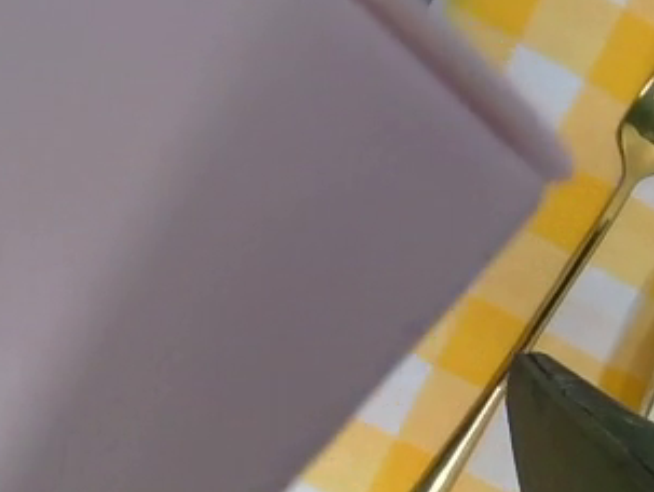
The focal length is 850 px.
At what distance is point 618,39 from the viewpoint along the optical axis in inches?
10.71

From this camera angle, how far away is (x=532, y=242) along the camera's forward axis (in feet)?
0.89

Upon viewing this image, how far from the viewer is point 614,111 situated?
0.894 ft

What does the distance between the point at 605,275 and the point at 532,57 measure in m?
0.07

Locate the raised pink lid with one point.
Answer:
(29, 139)

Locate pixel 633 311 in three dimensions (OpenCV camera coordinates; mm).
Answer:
(100, 21, 273)

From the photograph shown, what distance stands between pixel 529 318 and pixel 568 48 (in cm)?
8.8

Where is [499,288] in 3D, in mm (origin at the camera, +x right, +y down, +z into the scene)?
(56, 14, 272)

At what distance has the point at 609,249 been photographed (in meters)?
0.27

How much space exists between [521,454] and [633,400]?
0.486 feet

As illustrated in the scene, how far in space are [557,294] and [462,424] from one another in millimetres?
52

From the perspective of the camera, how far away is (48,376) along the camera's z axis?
0.08 meters

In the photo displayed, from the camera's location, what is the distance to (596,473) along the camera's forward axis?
0.10 m

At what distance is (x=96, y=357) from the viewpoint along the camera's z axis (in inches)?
3.13

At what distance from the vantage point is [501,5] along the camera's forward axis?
27.1 cm
